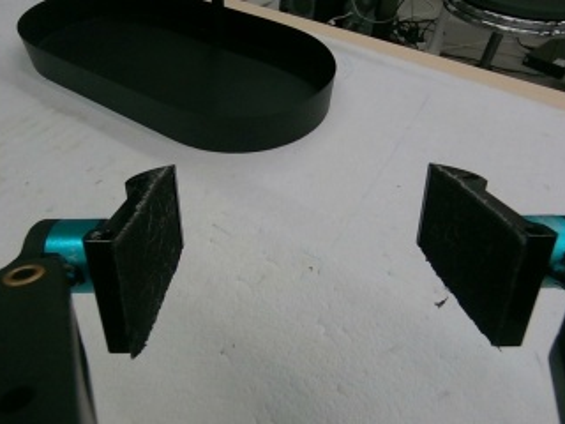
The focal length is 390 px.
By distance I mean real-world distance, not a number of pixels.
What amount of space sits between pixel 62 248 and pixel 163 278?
2.6cm

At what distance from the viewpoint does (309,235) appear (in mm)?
219

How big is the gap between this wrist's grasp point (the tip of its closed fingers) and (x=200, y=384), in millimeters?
92

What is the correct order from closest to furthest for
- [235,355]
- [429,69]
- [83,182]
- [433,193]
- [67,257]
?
[67,257] < [433,193] < [235,355] < [83,182] < [429,69]

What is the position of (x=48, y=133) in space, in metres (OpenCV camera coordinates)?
(-0.169, -0.057, 0.270)

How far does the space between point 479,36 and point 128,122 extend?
217.9cm

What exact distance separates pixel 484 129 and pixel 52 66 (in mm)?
345

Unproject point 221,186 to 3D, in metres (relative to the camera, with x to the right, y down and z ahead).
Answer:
(-0.039, -0.016, 0.242)

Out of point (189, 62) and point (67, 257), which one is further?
point (189, 62)

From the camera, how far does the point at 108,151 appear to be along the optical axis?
0.851ft

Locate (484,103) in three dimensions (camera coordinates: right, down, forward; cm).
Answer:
(16.9, -9.1, 32.6)

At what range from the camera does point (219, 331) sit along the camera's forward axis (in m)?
0.178

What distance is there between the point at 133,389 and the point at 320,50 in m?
0.282

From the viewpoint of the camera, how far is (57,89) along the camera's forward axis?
12.15 inches

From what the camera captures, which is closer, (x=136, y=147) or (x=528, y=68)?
(x=136, y=147)

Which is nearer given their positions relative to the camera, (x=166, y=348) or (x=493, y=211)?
(x=493, y=211)

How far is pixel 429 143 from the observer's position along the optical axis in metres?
0.284

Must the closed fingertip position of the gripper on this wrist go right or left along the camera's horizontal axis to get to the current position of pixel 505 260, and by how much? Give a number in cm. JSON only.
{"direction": "right", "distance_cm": 4.0}

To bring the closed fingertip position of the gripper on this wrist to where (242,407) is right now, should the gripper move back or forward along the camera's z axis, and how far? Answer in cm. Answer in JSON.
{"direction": "forward", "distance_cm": 4.4}

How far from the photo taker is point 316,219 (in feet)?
0.747

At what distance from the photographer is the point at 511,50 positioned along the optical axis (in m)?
1.871

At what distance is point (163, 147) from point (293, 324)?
156mm

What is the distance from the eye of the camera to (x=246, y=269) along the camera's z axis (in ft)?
0.661

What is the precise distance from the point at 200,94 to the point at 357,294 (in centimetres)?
21.0

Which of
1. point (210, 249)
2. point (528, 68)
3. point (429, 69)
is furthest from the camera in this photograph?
point (528, 68)

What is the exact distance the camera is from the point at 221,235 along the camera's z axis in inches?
8.49

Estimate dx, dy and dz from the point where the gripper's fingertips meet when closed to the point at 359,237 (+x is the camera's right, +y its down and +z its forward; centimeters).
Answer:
(3.9, 0.8, 10.8)
